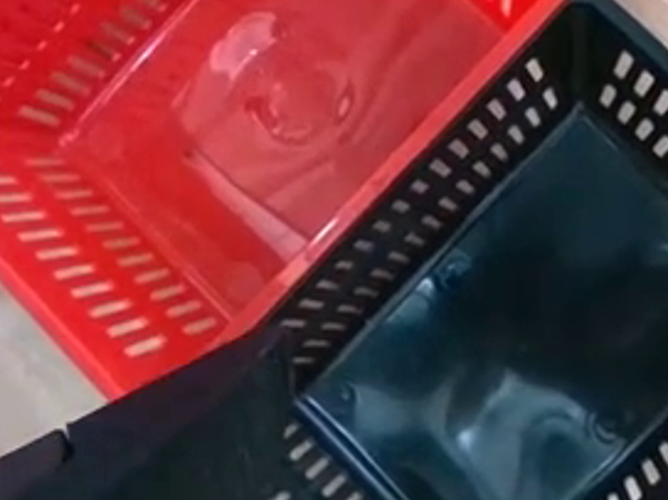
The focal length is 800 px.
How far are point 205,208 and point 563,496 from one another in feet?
0.46

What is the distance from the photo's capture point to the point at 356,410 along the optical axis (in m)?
0.25

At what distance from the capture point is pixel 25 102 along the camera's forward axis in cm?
25.8

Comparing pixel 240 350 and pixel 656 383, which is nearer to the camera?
pixel 240 350

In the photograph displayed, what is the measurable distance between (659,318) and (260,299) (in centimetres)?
11.2

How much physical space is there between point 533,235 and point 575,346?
0.04m

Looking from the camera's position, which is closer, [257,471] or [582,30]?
[257,471]

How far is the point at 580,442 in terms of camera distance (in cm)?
22.5

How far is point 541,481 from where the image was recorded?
0.751ft

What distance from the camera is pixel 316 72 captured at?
252 mm

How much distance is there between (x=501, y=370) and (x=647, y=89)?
9.2 centimetres

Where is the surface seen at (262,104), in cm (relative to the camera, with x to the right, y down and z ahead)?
(-2.1, -4.5, 25.7)

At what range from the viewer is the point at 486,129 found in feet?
0.67

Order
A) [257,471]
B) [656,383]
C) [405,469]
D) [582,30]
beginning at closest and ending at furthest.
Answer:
[257,471]
[582,30]
[656,383]
[405,469]

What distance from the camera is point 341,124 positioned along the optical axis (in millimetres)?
249

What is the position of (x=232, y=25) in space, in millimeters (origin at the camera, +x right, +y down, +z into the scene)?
(-30, -70, 260)

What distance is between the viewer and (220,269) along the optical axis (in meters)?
0.26
